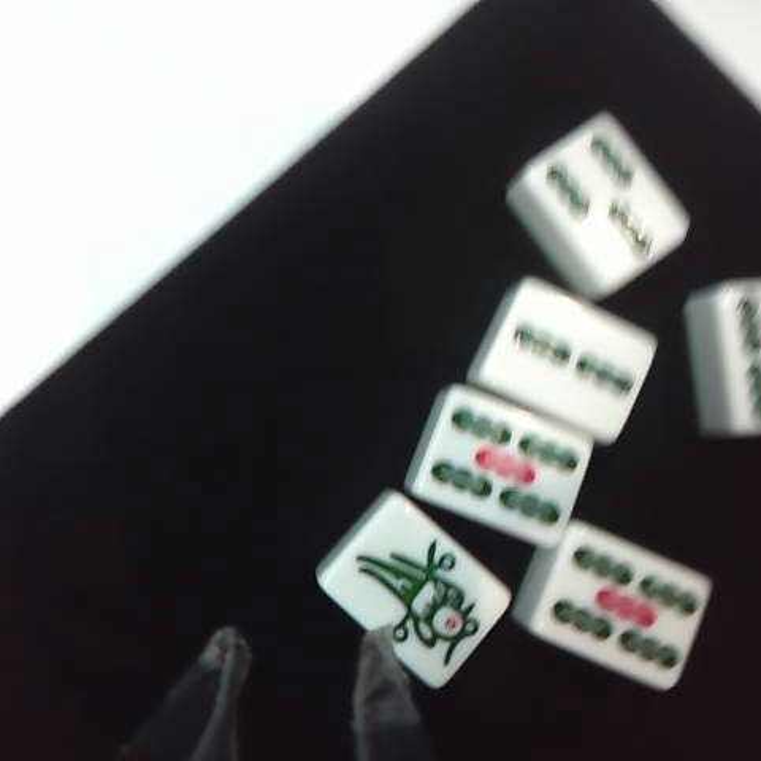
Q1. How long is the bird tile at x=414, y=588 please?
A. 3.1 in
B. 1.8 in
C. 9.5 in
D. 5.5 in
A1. B.

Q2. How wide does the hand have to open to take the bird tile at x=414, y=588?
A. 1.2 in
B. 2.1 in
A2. A.

